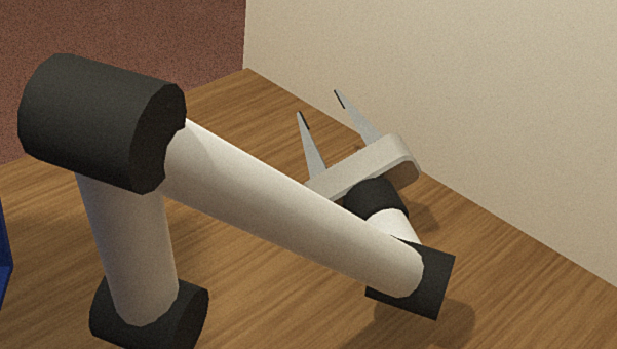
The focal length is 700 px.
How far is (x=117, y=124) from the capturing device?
37.1 cm

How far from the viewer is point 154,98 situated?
0.380 m

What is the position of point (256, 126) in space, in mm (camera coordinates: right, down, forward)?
(-75, -69, 1002)

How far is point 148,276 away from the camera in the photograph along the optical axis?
1.608 feet

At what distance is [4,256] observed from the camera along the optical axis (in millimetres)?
720

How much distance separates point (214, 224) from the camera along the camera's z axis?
0.831m

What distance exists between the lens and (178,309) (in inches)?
21.04

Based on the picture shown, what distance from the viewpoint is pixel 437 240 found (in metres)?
0.852

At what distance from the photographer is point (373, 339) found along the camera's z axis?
2.371 feet

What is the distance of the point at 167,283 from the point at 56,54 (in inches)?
7.65

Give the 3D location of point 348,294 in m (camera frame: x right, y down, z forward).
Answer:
(0.043, 0.129, 0.767)

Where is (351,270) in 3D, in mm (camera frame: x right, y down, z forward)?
(36, 82, 605)

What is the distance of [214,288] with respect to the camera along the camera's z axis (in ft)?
2.464
